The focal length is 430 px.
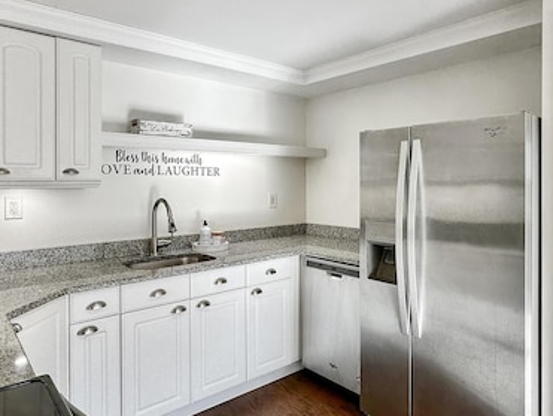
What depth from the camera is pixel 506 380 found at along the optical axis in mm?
1804

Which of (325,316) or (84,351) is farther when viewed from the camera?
(325,316)

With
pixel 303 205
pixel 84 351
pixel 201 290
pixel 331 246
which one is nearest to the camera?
pixel 84 351

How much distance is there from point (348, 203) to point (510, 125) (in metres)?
1.84

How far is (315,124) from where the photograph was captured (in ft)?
12.6

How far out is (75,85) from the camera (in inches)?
96.4

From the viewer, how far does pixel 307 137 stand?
3.92m

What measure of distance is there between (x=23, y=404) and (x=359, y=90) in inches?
121

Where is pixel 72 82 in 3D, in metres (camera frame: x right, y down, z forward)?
(-1.11, -0.69, 2.44)

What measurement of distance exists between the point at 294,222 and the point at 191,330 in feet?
5.14

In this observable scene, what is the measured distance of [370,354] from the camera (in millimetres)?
2404

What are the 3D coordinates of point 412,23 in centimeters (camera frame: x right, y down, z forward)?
(77, -104, 233)

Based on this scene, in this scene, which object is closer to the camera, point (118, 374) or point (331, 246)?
point (118, 374)

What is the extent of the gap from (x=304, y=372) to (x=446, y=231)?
1766 millimetres

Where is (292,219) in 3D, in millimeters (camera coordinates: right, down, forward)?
(165, 104, 3856)

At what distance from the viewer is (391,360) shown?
2285 millimetres

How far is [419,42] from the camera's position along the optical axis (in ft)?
8.33

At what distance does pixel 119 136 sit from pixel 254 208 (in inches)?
51.3

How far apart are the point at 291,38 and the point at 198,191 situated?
4.32 feet

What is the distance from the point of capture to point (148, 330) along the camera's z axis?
2409 mm

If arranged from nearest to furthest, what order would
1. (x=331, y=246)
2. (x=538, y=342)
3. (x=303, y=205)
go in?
(x=538, y=342) → (x=331, y=246) → (x=303, y=205)

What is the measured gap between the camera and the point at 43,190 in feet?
8.63
